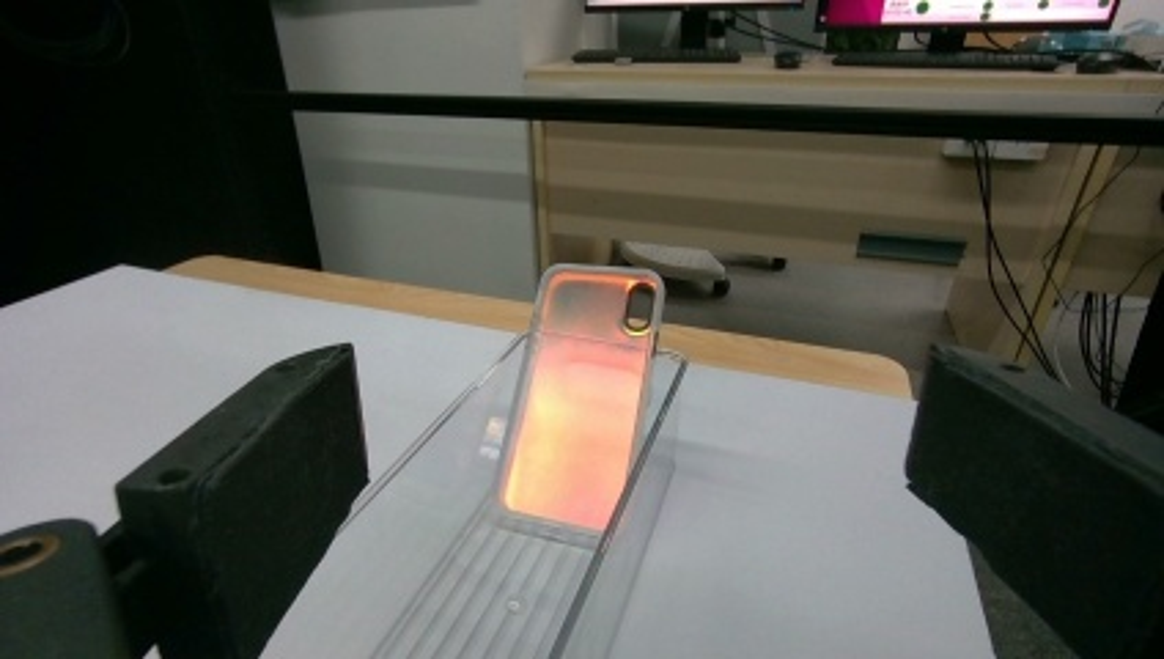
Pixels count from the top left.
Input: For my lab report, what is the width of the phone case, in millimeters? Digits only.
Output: 71
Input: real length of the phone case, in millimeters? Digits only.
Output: 144
